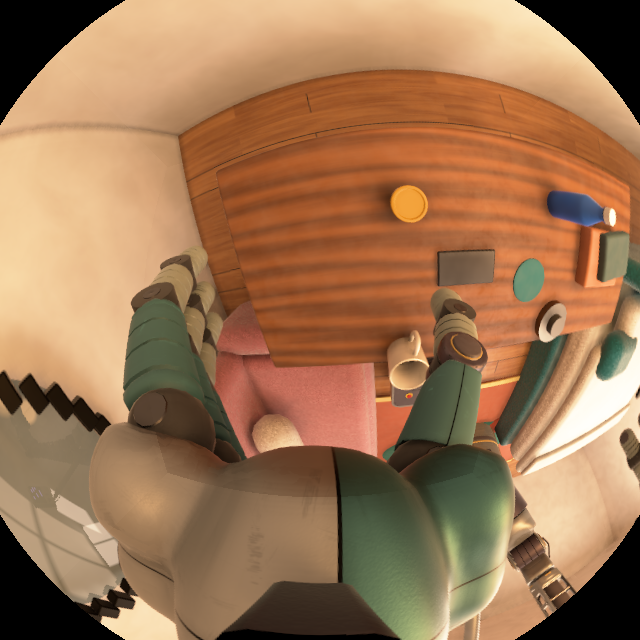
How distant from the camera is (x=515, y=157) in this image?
0.249 meters

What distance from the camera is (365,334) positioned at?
19.98 inches

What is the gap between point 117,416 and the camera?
2.074ft

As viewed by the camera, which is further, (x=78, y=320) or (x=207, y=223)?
(x=207, y=223)

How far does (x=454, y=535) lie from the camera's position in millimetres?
30

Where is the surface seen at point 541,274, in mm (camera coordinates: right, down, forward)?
(533, -109, 348)

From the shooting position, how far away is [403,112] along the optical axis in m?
0.787

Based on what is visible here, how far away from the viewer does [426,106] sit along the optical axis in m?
0.735

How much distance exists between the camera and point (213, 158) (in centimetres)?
104.2

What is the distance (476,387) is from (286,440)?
1.073 meters

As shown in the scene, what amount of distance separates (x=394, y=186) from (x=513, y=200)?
270 millimetres

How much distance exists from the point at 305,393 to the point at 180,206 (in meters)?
1.365

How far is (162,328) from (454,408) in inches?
5.20

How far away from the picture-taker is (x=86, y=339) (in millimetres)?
550

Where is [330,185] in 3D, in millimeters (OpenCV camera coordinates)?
(19, -247, 364)

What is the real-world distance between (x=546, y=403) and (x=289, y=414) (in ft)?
6.516

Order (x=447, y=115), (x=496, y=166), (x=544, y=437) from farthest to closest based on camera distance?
(x=544, y=437), (x=447, y=115), (x=496, y=166)

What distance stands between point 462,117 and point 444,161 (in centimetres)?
109.8

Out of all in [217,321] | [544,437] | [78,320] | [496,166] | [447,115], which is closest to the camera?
[217,321]

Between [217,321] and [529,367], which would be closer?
[217,321]

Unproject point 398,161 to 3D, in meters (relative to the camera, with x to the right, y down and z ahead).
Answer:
(0.142, -0.286, 0.321)

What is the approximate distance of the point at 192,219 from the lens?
4.040ft
